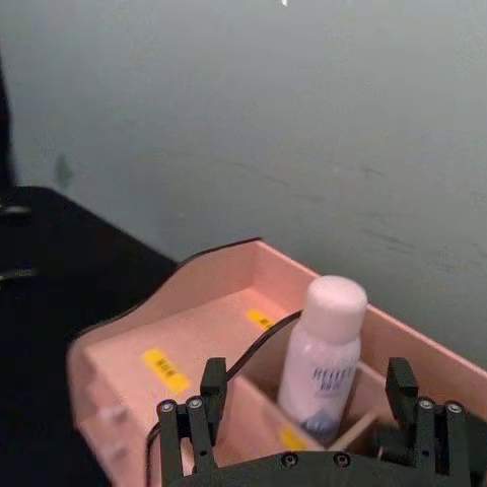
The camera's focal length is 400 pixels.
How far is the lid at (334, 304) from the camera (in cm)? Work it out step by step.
Actual size ≈ 3.8 cm
Opposite edges: (326, 340), (342, 277)
Size in pixels = √((342 − 326)² + (340 − 277)²) = 65 px
Distance = focal length × actual size ÷ size in pixels = 400 × 3.8 ÷ 65 = 23.4 cm
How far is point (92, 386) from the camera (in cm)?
31.8
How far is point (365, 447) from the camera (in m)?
0.264
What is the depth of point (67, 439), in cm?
32.4
